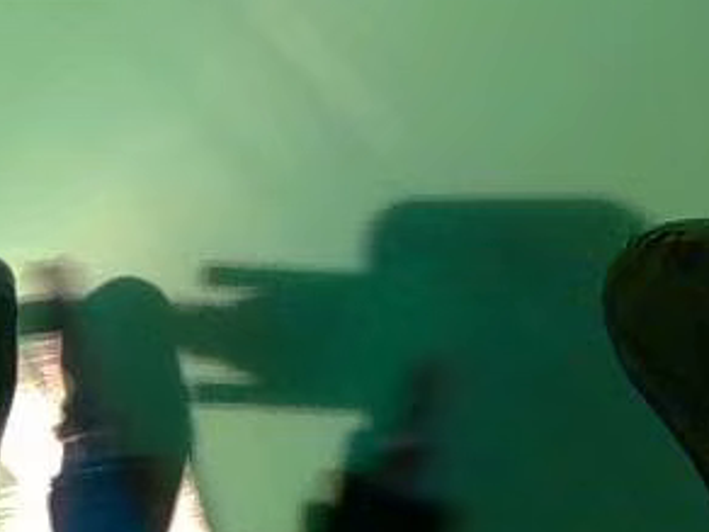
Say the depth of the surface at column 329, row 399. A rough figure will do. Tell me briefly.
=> The camera is 6in from the surface at column 329, row 399.
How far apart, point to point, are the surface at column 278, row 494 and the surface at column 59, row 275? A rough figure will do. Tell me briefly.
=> Somewhere around 2in.
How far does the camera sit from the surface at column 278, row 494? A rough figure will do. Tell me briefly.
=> Looks like 6in.
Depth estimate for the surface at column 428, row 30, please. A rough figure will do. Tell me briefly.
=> 6in from the camera.
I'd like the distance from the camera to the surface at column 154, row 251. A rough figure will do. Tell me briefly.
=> About 6in from the camera.
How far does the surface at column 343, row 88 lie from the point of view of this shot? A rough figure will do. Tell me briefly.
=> Looks like 6in.
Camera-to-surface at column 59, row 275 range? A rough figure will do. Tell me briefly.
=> Its depth is about 6in.
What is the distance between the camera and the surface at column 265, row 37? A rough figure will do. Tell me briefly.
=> The surface at column 265, row 37 sits about 6in away.
